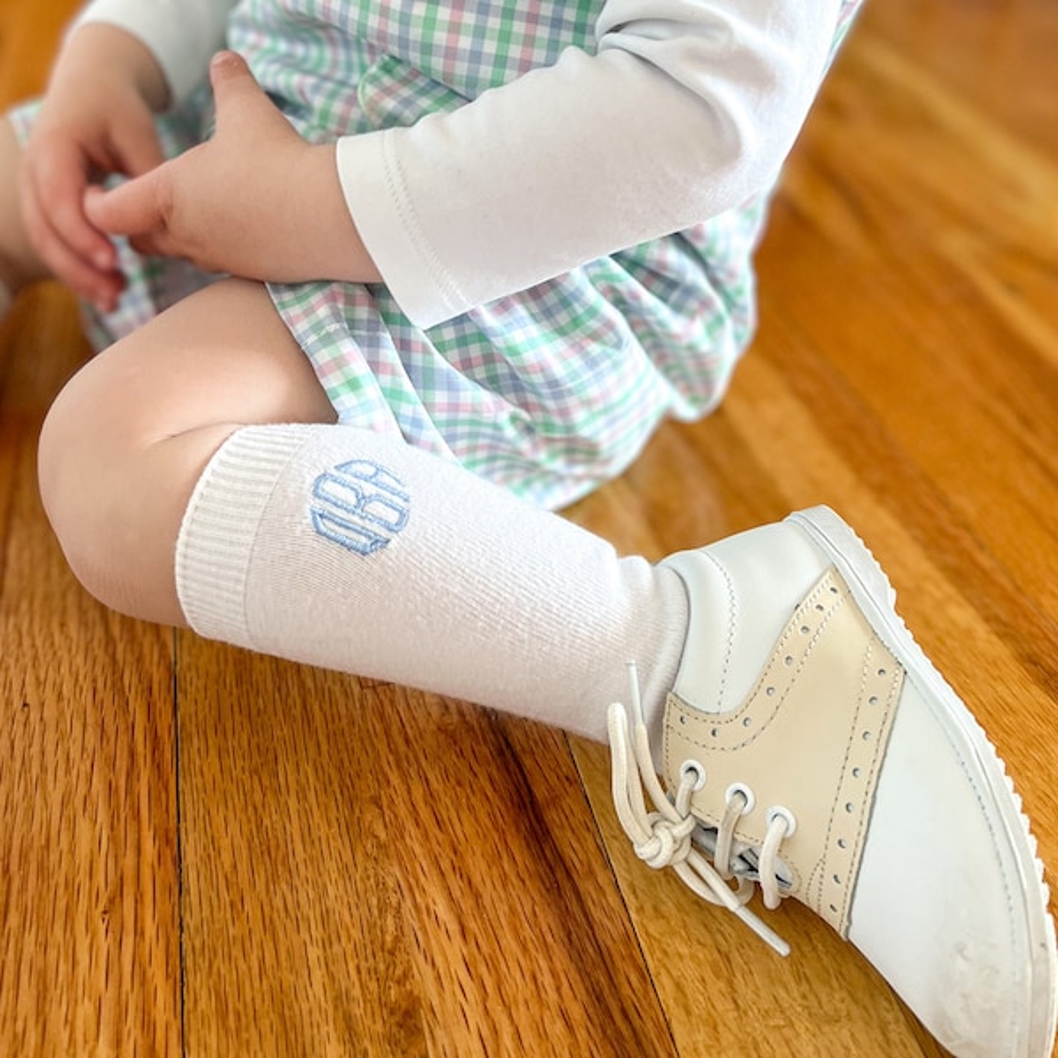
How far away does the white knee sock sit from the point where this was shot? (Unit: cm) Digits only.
48.4
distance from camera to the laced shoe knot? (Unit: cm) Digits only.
48.2
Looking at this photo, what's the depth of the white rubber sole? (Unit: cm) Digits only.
46.1
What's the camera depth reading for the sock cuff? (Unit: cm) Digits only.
48.6
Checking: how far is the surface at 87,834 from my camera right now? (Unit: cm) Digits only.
49.1
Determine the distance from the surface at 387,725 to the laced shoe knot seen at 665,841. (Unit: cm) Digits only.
8.8
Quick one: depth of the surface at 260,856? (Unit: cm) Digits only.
48.8
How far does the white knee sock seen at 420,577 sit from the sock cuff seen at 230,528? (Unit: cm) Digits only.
4.9
